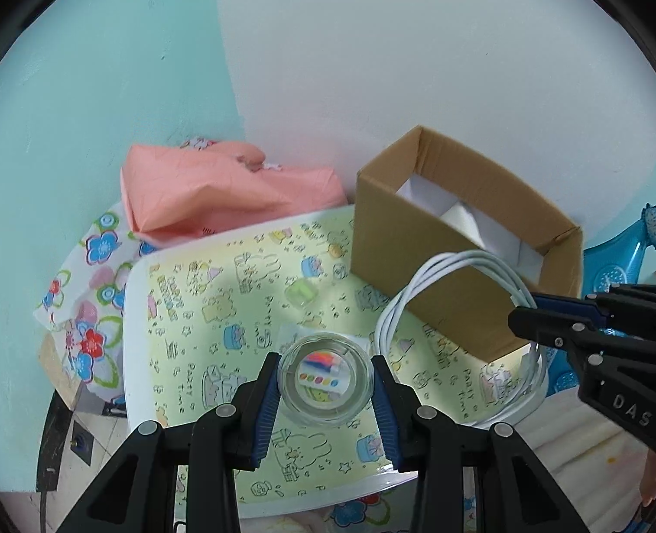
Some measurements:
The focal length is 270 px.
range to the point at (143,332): 11.0 inches
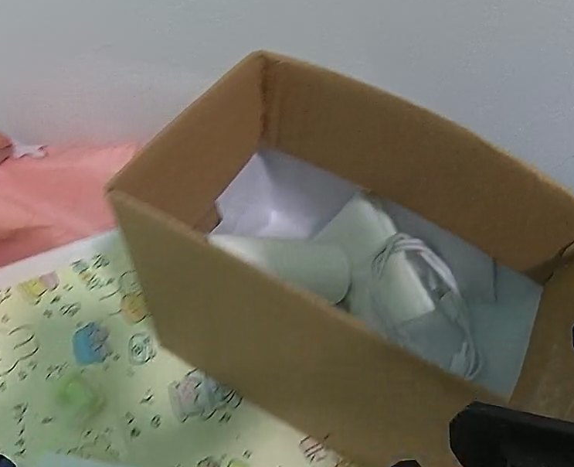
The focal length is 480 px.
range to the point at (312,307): 6.7 inches
